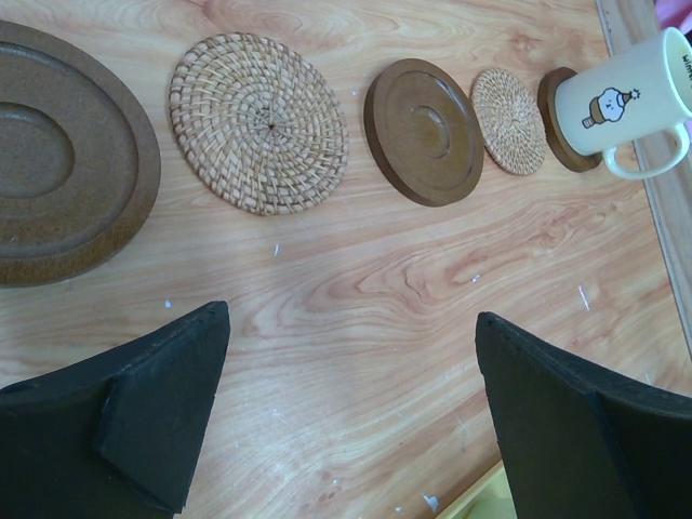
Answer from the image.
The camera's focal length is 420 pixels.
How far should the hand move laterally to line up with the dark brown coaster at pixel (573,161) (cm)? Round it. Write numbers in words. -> right: twenty-two centimetres
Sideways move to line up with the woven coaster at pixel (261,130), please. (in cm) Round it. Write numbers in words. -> left: five centimetres
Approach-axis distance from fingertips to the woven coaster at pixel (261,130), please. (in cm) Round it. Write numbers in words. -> thirteen centimetres
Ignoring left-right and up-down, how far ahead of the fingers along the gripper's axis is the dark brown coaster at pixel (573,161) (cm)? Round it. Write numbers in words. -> twenty-seven centimetres
